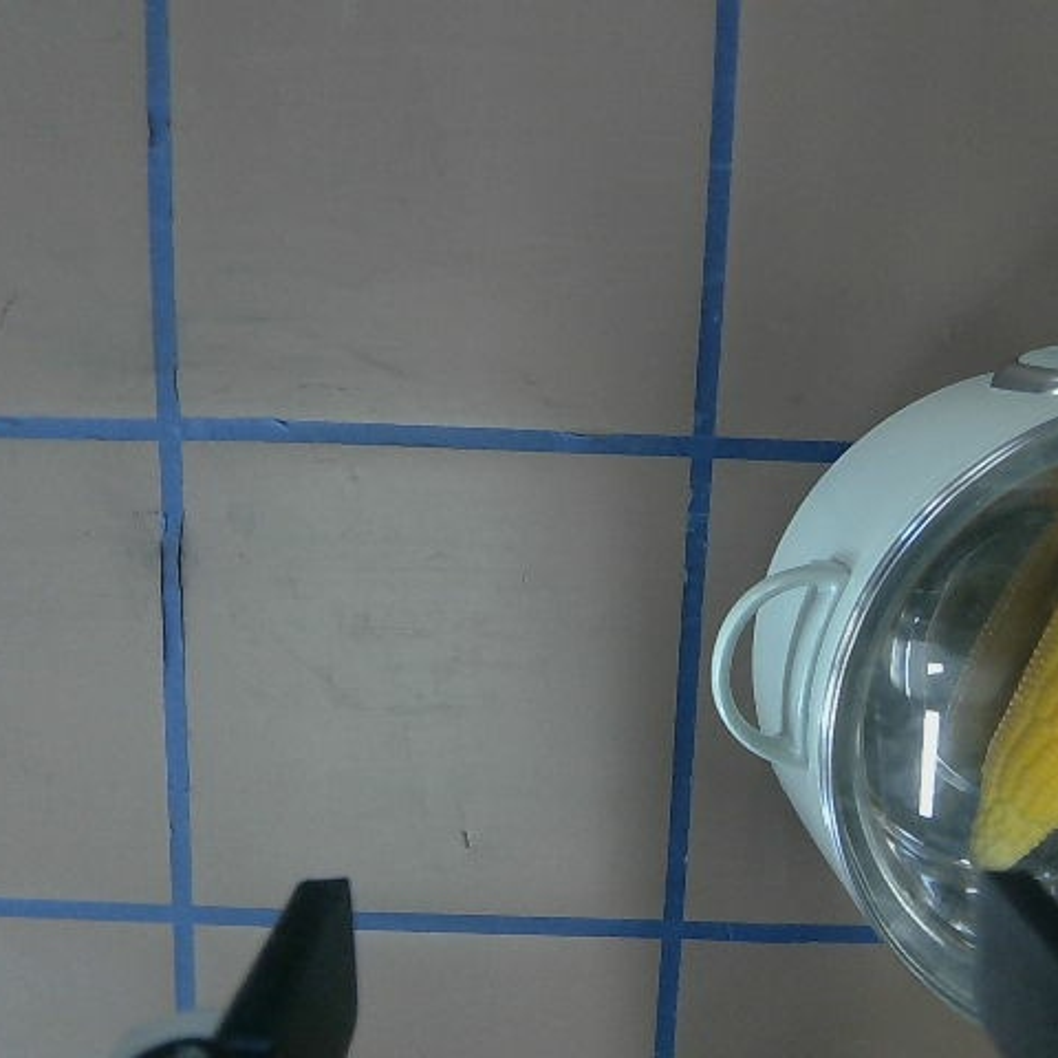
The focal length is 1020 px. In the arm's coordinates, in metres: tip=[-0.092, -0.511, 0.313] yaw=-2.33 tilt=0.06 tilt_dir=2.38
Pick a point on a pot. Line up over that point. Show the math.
Pot: at (836, 552)
Spot straight below the gripper: (604, 549)
Offset right in the image ≈ 0.080 m
Offset up in the image ≈ 0.016 m
Image right, in the arm's axes = (cos(yaw), sin(yaw)) = (cos(-2.33), sin(-2.33)) = (-0.688, -0.725)
Image up, in the arm's axes = (-sin(yaw), cos(yaw)) = (0.725, -0.688)
Move = offset right × image right + offset up × image up = 0.080 × (-0.688, -0.725) + 0.016 × (0.725, -0.688) = (-0.043, -0.069) m
Goal = tip + move = (-0.092, -0.511) + (-0.043, -0.069) = (-0.135, -0.580) m
Length of the move = √((-0.043)² + (-0.069)²) = 0.081 m
Lined up already (within 0.02 m)? 0.081 ≥ 0.02, so no
